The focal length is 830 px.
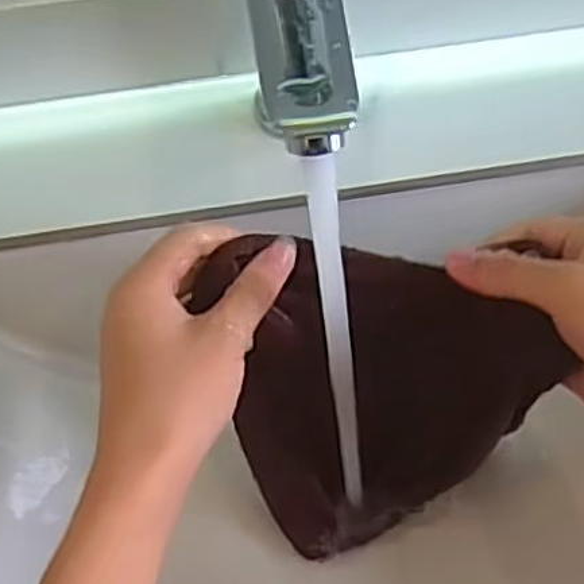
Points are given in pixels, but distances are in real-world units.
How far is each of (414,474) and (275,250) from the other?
0.164 meters

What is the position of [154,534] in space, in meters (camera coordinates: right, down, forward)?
(-0.054, 0.096, 0.327)

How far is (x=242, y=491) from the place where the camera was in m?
0.515

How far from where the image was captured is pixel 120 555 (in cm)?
31.5

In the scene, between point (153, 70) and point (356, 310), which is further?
point (153, 70)

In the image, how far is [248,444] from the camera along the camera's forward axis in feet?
1.522

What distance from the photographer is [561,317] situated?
35.4 cm

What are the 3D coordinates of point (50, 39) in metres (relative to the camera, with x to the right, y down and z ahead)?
(-0.130, -0.136, 0.477)

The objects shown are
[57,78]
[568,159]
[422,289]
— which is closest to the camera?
[422,289]

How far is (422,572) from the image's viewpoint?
0.468 meters

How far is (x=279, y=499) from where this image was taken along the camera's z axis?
1.553 feet

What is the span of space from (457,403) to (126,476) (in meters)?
0.192

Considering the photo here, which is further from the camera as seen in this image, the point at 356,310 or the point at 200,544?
the point at 200,544

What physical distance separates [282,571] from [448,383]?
15.1cm

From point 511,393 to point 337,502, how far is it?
0.129 meters

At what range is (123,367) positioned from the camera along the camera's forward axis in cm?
35.9

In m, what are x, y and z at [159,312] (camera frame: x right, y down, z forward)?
(-0.057, 0.009, 0.369)

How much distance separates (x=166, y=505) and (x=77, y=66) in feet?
0.899

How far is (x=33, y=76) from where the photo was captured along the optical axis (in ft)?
1.622

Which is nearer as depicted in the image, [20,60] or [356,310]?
[356,310]

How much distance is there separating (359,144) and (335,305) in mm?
136

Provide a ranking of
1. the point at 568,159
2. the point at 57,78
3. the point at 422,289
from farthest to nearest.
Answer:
the point at 57,78 > the point at 568,159 > the point at 422,289

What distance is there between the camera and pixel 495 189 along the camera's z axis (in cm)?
52.3
